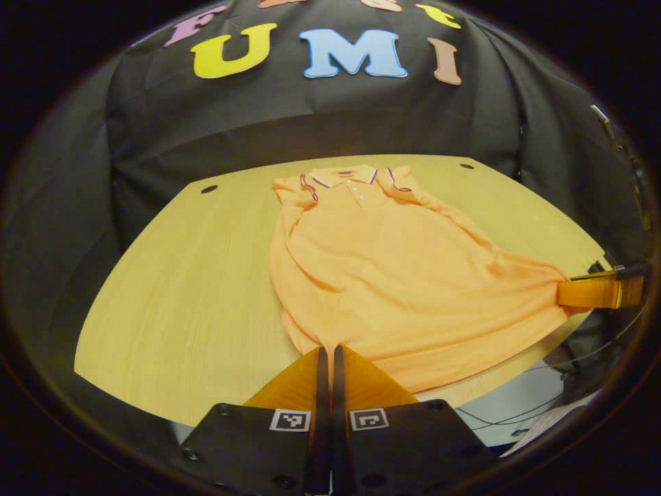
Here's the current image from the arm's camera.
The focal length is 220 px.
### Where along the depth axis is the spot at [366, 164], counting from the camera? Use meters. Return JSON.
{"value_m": 0.661}

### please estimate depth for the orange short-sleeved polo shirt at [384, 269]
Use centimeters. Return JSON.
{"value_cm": 26.5}

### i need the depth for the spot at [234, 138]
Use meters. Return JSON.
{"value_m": 0.661}

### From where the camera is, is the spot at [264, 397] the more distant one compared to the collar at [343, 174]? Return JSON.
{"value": false}

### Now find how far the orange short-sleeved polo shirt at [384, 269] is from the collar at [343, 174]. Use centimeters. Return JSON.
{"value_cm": 37.1}

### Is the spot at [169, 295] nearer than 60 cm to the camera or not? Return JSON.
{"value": true}

